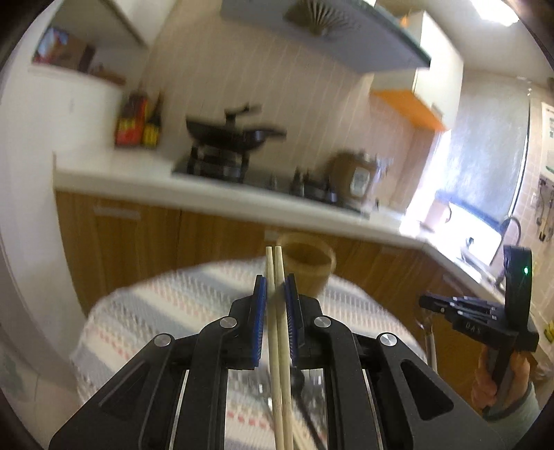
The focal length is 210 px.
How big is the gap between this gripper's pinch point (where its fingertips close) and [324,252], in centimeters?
21.4

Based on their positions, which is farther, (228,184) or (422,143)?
(422,143)

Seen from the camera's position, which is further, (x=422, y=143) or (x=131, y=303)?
(x=422, y=143)

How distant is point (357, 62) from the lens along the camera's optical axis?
2.801 feet

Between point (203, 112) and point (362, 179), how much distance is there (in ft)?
2.801

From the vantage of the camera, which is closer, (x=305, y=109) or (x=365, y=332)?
(x=365, y=332)

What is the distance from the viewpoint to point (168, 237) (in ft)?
1.679

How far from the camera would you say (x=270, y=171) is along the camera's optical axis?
3.381ft

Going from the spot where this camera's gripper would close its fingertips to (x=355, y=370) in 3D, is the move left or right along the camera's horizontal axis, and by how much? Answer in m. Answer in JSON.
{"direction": "right", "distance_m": 0.024}

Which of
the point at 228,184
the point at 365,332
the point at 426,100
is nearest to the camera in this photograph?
the point at 365,332

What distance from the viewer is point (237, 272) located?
412 mm

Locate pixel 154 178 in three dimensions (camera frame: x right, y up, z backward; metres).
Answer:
(-0.297, 0.123, -0.446)

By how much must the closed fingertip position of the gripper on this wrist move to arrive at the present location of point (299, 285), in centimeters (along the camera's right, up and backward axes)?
(3.1, -4.2, -15.3)

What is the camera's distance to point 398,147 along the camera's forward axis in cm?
129.7

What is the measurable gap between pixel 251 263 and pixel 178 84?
923 millimetres

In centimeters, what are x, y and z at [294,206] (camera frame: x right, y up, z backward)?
(5.0, 6.5, -59.0)

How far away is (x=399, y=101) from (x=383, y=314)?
124.2cm

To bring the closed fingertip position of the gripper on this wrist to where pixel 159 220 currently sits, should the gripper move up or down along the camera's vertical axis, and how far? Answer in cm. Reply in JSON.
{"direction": "up", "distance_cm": 5.7}

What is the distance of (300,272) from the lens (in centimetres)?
27.4

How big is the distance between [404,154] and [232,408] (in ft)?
5.714

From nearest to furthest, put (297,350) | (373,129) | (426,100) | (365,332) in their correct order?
(297,350), (365,332), (426,100), (373,129)

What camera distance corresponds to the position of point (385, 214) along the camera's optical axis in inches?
42.37

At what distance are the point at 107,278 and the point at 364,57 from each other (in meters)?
1.477

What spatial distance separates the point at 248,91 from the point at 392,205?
1289mm

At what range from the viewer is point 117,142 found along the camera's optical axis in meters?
0.649

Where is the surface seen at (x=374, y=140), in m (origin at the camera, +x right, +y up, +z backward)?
(0.646, 0.592, -1.218)

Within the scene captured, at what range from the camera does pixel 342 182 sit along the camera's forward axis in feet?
3.427
